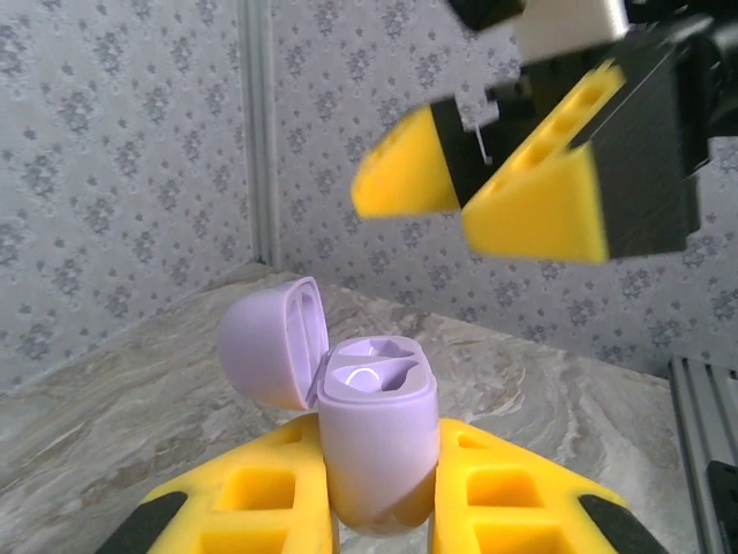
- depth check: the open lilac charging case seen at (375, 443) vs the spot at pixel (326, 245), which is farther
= spot at pixel (326, 245)
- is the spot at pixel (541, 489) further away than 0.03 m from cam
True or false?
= True.
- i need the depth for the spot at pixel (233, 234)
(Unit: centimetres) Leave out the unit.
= 84.4
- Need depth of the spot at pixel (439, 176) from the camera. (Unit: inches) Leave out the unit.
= 9.2
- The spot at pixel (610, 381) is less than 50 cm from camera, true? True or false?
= False.
